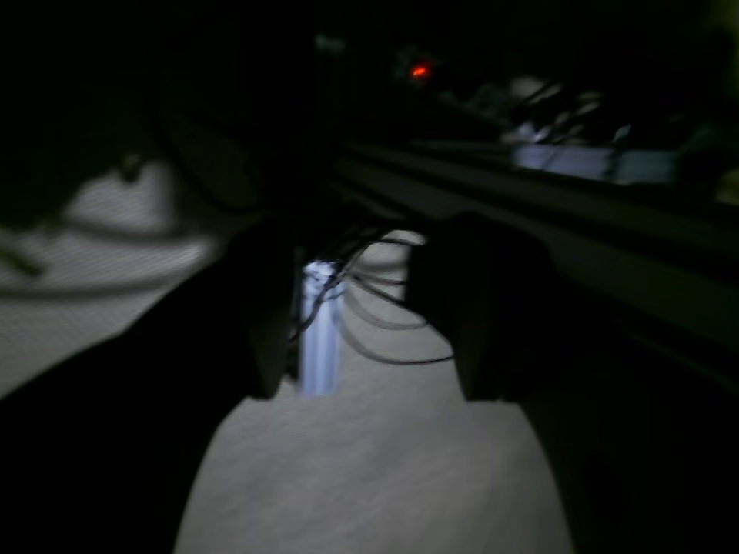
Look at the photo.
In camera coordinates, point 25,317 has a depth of 0.509 m.
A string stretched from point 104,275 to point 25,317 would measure 0.101 m.
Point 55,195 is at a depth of 0.480 m.
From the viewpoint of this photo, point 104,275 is 0.522 m away.
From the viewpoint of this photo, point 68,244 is 0.499 m away.
